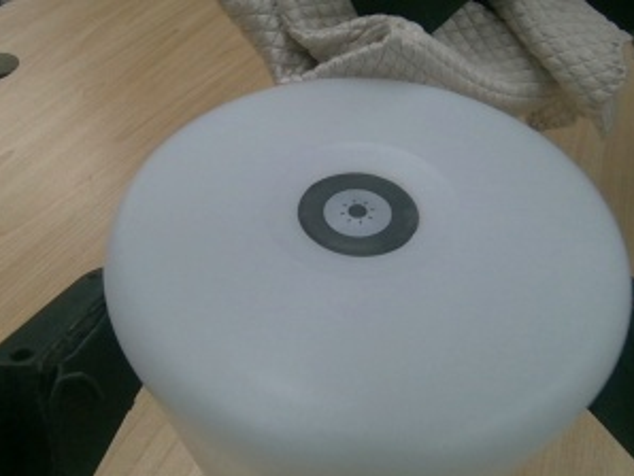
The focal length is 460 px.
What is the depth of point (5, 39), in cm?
37.8
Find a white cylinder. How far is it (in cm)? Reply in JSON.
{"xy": [369, 358], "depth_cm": 5.1}
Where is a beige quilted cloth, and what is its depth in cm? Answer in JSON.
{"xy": [503, 64], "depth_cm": 11.6}
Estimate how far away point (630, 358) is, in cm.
6.8
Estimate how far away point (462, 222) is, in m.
0.065
